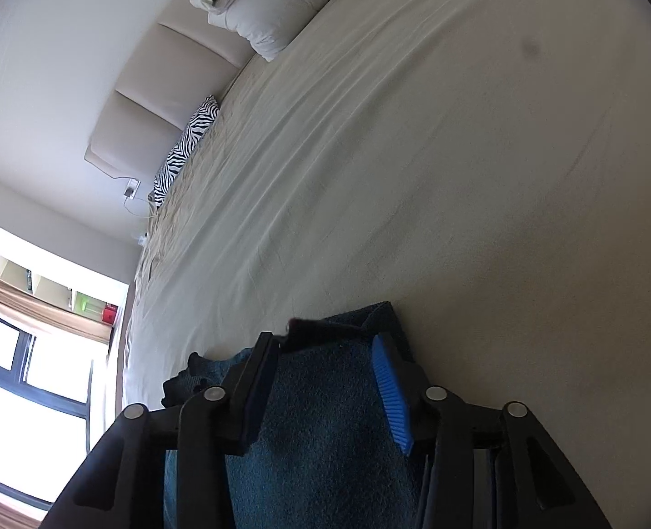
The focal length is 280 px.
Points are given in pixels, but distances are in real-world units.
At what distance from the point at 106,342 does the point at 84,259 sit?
838 mm

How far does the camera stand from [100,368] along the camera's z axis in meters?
1.81

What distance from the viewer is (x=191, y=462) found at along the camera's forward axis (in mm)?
47

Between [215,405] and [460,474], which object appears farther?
[215,405]

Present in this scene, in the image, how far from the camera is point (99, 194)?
60.00 inches

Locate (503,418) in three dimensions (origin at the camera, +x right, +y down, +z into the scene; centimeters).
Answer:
(5.3, 4.6, 6.2)

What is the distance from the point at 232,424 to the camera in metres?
0.06

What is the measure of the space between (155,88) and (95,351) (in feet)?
7.27

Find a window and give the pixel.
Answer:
[23,385]

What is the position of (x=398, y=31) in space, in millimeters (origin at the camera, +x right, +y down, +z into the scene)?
(80, -257, 221)

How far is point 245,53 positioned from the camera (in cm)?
111.1

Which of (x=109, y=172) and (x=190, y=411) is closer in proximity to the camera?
(x=190, y=411)

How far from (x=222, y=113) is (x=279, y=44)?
387 millimetres

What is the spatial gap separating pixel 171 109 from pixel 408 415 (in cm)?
169.6

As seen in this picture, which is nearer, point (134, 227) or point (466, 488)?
point (466, 488)

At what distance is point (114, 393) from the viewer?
1.15 m

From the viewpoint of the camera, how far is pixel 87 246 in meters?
1.60

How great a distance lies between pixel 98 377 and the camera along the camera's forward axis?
1738 mm
